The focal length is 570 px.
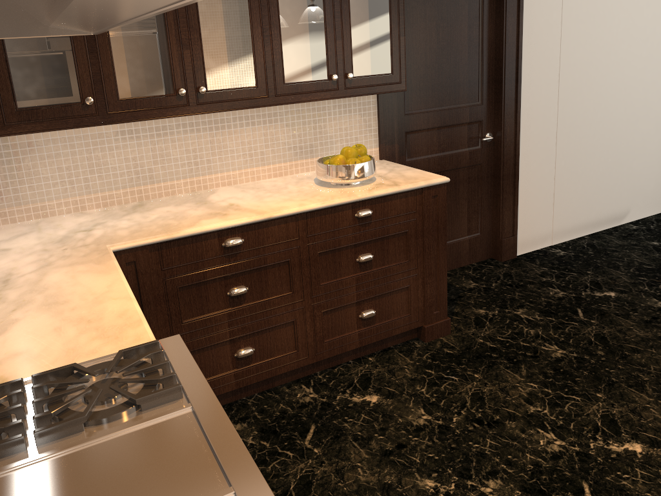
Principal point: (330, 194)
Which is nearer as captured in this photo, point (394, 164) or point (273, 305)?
point (273, 305)

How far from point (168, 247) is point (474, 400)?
1.54m

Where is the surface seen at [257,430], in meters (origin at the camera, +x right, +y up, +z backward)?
(-0.32, -1.04, -2.50)

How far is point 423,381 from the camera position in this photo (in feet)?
9.13

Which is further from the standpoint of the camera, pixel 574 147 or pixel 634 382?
pixel 574 147

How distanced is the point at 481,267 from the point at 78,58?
2.95 m

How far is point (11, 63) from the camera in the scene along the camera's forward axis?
2229 millimetres

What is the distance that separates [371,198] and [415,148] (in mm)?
1048

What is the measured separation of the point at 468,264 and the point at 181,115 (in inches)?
96.4

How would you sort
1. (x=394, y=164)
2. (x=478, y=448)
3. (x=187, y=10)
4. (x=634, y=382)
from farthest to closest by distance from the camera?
(x=394, y=164) > (x=634, y=382) > (x=187, y=10) > (x=478, y=448)

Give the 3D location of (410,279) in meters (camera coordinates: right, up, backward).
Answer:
(0.42, -0.45, -3.01)

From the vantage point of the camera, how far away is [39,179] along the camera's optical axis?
103 inches

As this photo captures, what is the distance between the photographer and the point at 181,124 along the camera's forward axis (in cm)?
288

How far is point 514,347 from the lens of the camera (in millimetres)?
3026

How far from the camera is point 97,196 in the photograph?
9.05ft

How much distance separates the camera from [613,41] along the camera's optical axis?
4.27m

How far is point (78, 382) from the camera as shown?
4.10 feet

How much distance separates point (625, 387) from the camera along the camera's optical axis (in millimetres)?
2637

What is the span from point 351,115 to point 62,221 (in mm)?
1640

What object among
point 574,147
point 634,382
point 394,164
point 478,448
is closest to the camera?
point 478,448

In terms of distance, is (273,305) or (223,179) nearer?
(273,305)

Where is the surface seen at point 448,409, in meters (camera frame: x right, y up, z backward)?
(0.53, -0.97, -2.56)

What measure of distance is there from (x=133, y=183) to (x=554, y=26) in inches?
118
